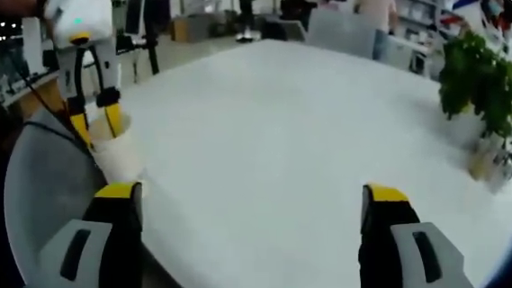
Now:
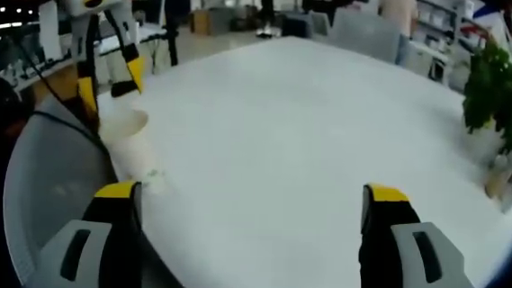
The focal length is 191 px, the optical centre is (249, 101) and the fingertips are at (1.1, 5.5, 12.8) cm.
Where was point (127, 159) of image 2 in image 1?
[115, 162]
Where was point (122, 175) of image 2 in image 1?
[113, 181]
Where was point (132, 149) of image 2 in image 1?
[120, 152]
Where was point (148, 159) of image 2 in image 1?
[135, 162]
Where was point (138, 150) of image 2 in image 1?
[125, 153]
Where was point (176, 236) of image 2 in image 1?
[168, 235]
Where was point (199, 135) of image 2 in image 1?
[182, 138]
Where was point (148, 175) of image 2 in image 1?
[139, 178]
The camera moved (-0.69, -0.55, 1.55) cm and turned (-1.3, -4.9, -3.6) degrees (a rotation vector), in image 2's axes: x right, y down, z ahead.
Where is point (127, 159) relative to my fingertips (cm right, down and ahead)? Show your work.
In image 1: (115, 162)
Lens distortion: too large to triangulate
Depth ~ 19.2 cm
Right of the camera ~ -15.0 cm
Down from the camera ~ 7.1 cm
Offset = (right, down, depth) - fingertips = (-15.0, 7.1, 19.2) - (1.1, 5.5, 12.8) = (-16.1, 1.6, 6.4) cm
Would the fingertips close on that exact spot? no
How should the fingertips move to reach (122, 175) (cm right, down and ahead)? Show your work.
In image 1: (113, 181)
Lens distortion: too large to triangulate
Depth ~ 25.4 cm
Right of the camera ~ -21.5 cm
Down from the camera ~ 12.6 cm
Offset = (right, down, depth) - fingertips = (-21.5, 12.6, 25.4) - (1.1, 5.5, 12.8) = (-22.6, 7.1, 12.6) cm
Would the fingertips close on that exact spot? no
